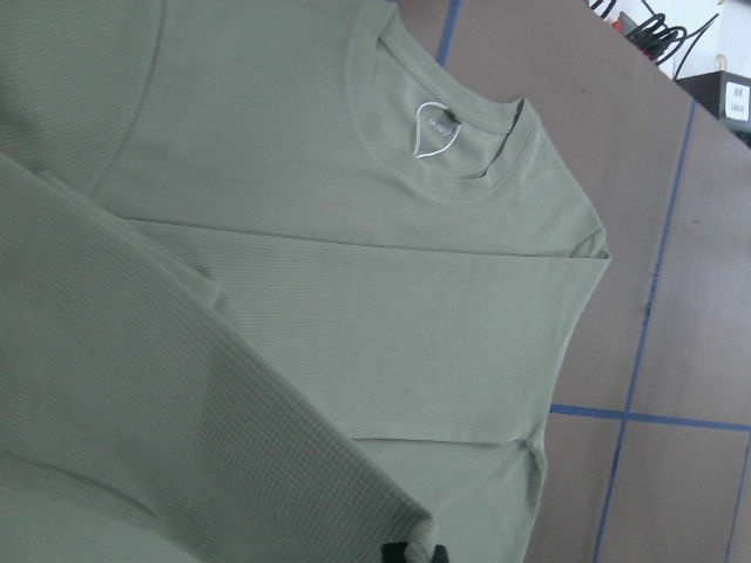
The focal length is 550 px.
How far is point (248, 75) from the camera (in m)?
0.35
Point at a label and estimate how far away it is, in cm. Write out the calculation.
Position in the image: (736, 93)
Endpoints: (736, 118), (738, 84)
Apparent size = √((738 - 736)² + (118 - 84)²) = 34 px
Real size ≈ 5.1 cm
Depth = focal length × real size / apparent size = 550 × 5.1 / 34 = 82.5 cm
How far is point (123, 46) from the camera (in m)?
0.31
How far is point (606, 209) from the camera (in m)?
0.60
